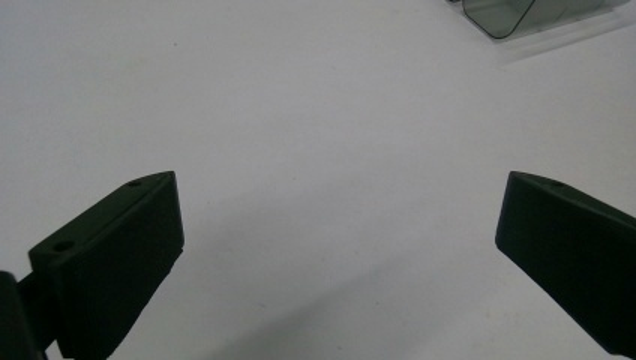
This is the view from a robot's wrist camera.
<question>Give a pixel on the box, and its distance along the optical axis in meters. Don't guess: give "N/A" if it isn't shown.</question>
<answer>[498, 15], 0.28 meters</answer>
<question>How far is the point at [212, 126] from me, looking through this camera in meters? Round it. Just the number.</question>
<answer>0.20</answer>
